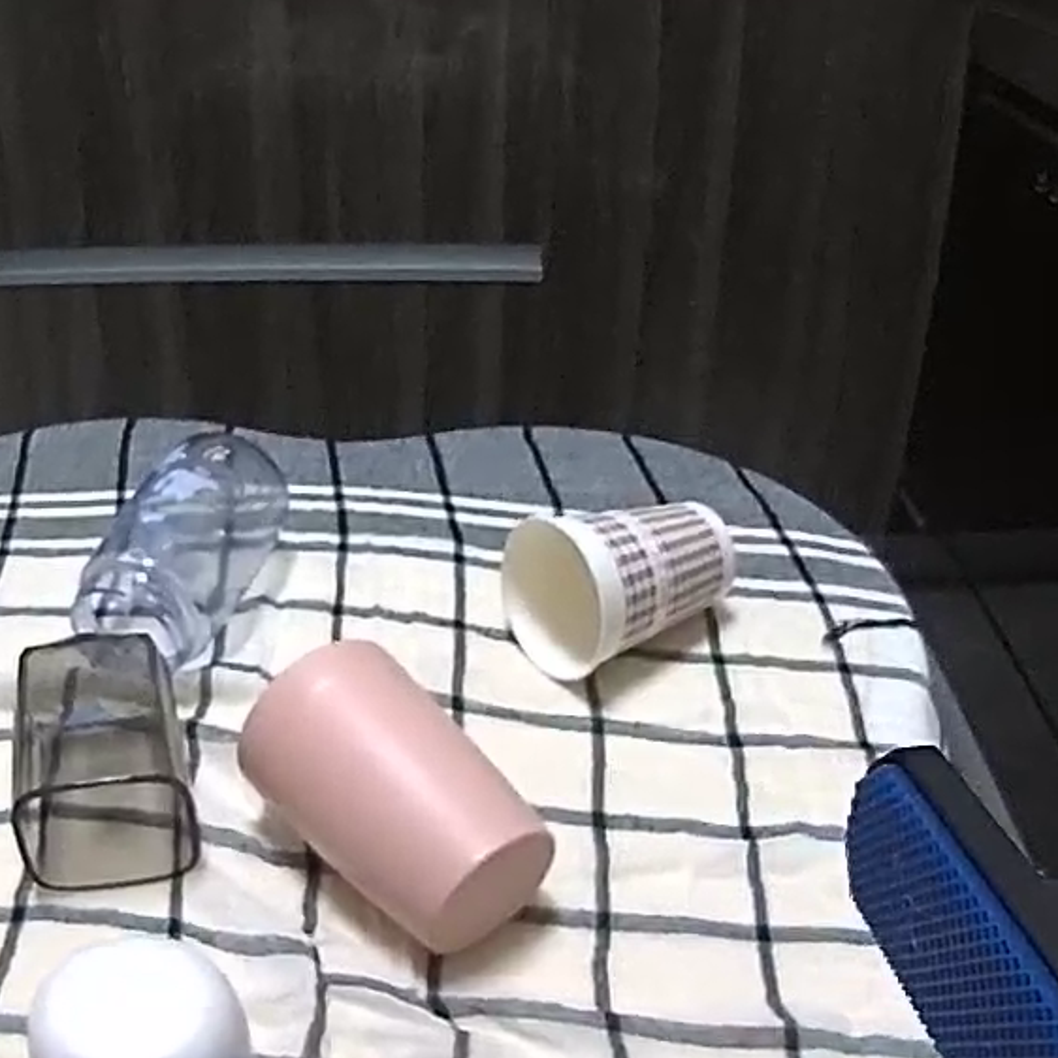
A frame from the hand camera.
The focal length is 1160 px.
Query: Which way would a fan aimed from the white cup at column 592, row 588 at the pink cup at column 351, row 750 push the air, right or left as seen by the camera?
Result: left
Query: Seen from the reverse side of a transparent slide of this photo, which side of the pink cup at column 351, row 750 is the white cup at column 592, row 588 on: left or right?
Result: left
